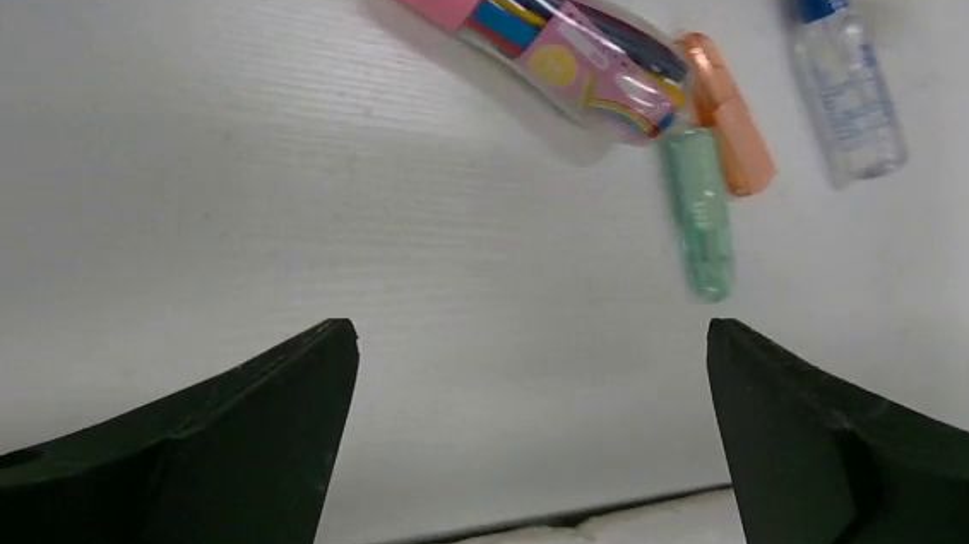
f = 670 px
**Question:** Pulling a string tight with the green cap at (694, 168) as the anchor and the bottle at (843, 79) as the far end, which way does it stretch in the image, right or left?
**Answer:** right

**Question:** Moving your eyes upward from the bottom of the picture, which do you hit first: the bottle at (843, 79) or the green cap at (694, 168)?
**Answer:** the green cap

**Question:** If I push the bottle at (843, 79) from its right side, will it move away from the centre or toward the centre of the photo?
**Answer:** toward the centre

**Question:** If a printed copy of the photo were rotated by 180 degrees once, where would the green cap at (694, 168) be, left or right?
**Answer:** left

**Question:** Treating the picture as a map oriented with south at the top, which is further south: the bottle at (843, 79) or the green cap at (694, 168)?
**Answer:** the bottle

